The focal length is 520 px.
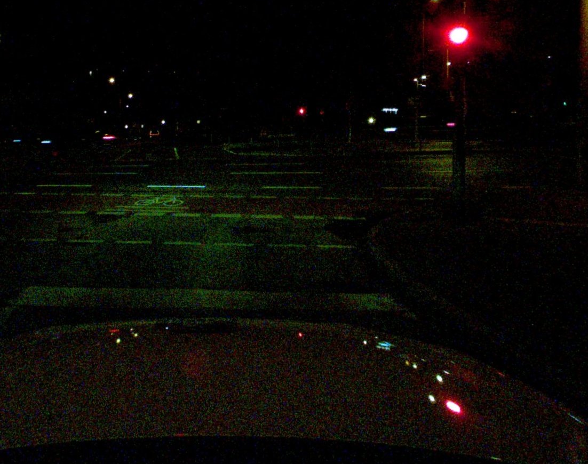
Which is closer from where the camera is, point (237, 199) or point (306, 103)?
point (237, 199)

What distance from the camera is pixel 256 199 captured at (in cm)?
1124

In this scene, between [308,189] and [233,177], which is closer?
[308,189]

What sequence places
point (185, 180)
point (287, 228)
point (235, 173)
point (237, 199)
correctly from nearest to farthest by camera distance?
1. point (287, 228)
2. point (237, 199)
3. point (185, 180)
4. point (235, 173)

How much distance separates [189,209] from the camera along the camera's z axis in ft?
31.5

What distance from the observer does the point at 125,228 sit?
307 inches

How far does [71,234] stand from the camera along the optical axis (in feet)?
23.3

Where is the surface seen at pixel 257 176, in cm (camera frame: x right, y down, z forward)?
(-111, -162, 1589)

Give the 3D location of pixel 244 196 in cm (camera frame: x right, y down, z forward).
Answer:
(-112, -76, 1172)

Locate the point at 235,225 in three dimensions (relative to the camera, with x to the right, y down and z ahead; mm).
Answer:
(-922, -83, 8278)

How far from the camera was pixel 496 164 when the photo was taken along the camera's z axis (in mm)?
19623

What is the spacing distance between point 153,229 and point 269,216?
2.21 m

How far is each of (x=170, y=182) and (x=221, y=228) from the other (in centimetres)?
639

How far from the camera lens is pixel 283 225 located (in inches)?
329

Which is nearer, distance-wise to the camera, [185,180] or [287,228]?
[287,228]

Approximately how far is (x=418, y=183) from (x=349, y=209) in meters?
5.02

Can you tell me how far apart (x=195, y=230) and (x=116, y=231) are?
118 centimetres

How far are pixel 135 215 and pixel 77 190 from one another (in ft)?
13.6

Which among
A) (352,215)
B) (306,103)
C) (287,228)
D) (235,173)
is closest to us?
(287,228)

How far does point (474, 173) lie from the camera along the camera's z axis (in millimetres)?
17252

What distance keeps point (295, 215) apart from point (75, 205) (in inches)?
168

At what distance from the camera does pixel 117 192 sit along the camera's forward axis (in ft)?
38.6

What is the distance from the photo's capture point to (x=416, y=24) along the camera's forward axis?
4924cm
